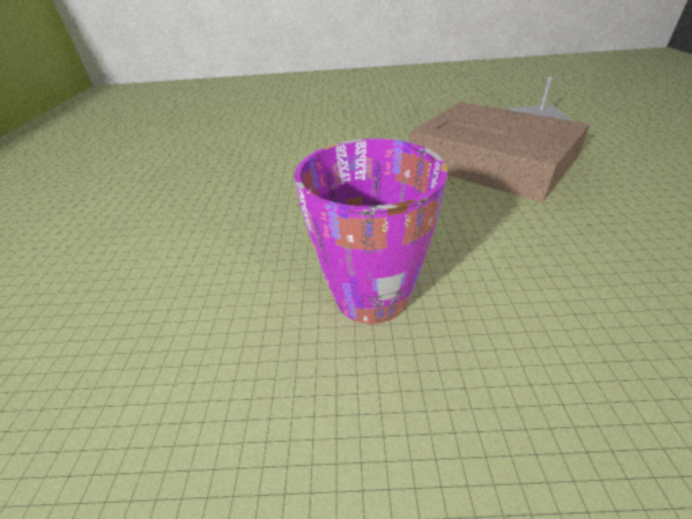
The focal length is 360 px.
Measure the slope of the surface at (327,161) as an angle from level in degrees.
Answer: 87 deg.
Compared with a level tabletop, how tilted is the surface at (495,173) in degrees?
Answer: 90 deg.
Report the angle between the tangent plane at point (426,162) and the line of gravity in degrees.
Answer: 4 deg.
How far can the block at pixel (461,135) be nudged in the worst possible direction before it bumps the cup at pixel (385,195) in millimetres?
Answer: 173 mm.
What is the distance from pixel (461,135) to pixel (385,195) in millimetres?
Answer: 201 mm.
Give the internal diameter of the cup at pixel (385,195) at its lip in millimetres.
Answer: 84 mm.
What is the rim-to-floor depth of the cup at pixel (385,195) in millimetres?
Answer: 105 mm.
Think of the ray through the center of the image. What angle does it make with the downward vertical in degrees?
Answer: 50 deg.
